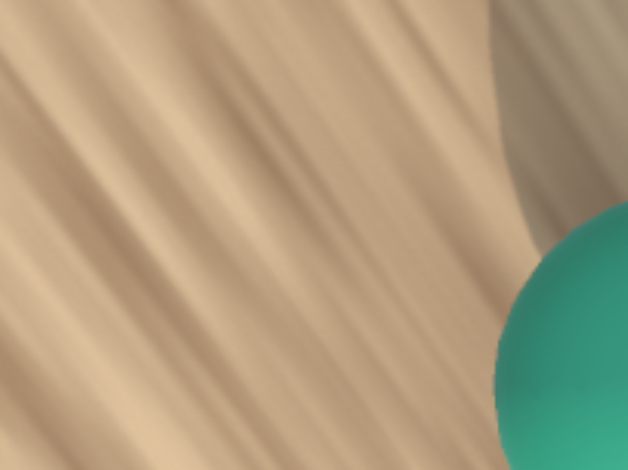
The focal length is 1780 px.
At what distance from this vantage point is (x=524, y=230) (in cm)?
19.1

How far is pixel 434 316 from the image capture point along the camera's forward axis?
0.639 feet

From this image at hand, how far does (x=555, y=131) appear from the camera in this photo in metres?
0.187

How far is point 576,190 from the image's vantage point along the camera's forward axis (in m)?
0.189

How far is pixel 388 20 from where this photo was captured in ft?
0.603
